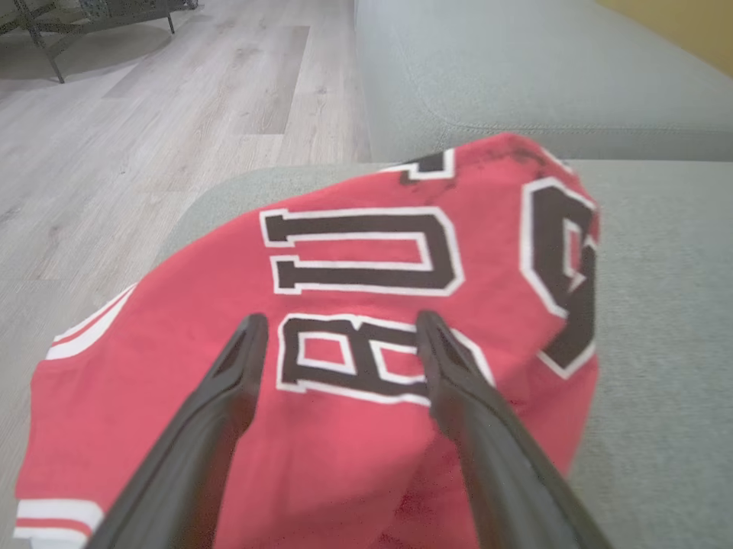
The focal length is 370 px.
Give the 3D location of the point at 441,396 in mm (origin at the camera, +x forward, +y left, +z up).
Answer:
(82, -16, -27)

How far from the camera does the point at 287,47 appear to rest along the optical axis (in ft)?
5.755

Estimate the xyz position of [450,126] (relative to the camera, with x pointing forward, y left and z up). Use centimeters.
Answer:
(50.0, -10.9, 19.3)

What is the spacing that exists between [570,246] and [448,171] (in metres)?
0.038

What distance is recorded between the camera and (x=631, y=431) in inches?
6.84

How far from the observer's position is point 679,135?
0.505 m

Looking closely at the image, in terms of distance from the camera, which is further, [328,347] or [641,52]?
[641,52]

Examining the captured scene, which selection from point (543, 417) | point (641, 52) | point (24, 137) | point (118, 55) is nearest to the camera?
point (543, 417)

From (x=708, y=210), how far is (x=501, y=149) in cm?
30.0

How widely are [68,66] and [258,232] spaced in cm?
217.1

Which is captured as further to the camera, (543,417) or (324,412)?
(543,417)

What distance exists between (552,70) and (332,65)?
4.109ft

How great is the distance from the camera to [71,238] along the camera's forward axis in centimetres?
81.5

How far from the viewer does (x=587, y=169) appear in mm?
355

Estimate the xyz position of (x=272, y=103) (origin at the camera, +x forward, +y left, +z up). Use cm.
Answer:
(131.5, 33.0, 60.5)

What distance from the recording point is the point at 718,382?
0.627ft

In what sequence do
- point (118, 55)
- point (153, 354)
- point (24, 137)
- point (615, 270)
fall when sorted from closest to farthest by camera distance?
point (153, 354) → point (615, 270) → point (24, 137) → point (118, 55)

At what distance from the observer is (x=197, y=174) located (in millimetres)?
1001

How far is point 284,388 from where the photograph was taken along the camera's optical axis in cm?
10.1

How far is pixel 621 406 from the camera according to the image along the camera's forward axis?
0.597 ft

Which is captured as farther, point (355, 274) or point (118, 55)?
point (118, 55)

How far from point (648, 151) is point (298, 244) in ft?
1.884
